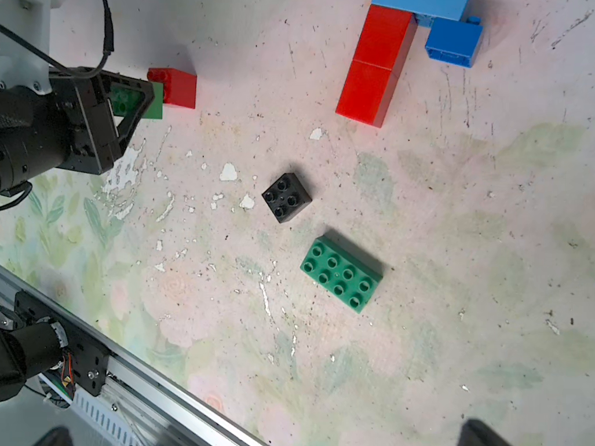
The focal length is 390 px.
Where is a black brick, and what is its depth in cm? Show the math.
Pixel: (286, 197)
Edge pixels: (270, 209), (302, 183)
Size in pixels = sqrt((302 - 270)^2 + (209 - 183)^2) = 41 px
Real size ≈ 3.7 cm
Distance from the camera = focal length * real size / size in pixels = 390 * 3.7 / 41 = 35.2 cm
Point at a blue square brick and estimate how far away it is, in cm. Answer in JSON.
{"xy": [453, 42], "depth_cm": 27.1}
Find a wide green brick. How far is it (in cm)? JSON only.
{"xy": [341, 273], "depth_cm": 33.6}
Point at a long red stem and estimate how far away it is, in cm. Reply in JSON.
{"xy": [375, 64], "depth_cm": 29.6}
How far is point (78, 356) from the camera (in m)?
0.542
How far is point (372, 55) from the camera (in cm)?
29.6
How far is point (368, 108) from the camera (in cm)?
30.2
